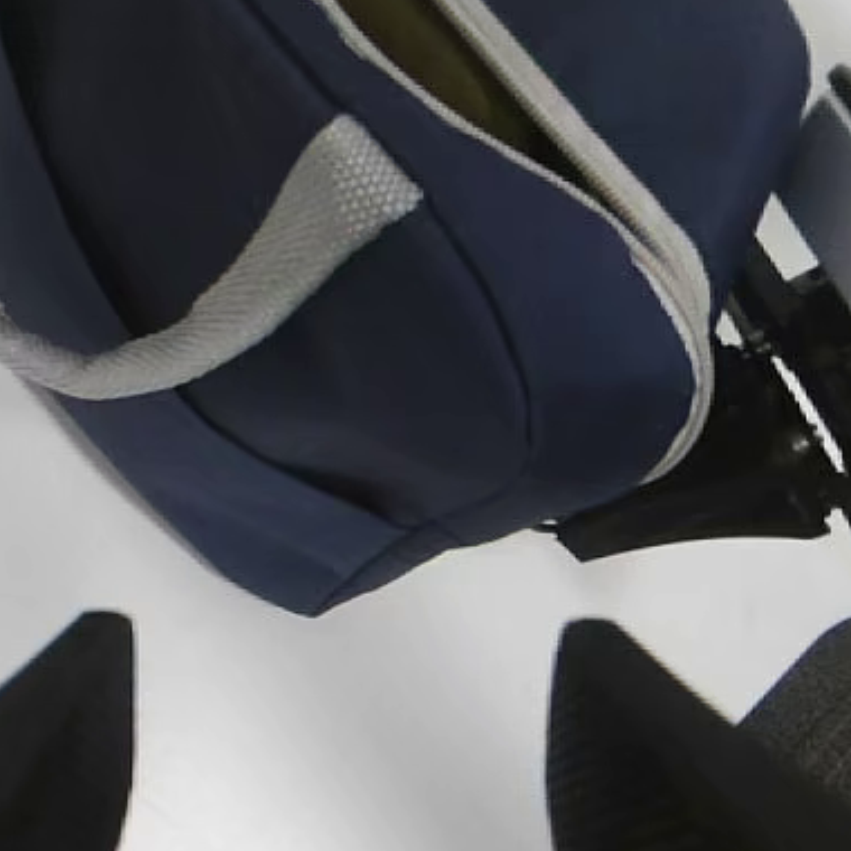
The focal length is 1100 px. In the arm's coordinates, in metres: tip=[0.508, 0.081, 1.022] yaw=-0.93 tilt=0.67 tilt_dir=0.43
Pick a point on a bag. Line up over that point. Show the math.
Bag: at (366, 124)
Going straight down, the gripper lands at: (216, 750)
Offset right in the picture: about 0.009 m
Offset up in the picture: about 0.098 m
Picture right, in the arm's axes = (cos(yaw), sin(yaw)) = (cos(-0.93), sin(-0.93)) = (0.598, -0.802)
Picture up, in the arm's axes = (-sin(yaw), cos(yaw)) = (0.802, 0.598)
Move = offset right * picture right + offset up * picture up = 0.009 * (0.598, -0.802) + 0.098 * (0.802, 0.598) = (0.084, 0.051) m
New position = tip + move = (0.508, 0.081) + (0.084, 0.051) = (0.592, 0.132) m
Length of the move = sqrt(0.084^2 + 0.051^2) = 0.098 m
Lined up to begin with (within 0.02 m)? 0.098 >= 0.02, so no
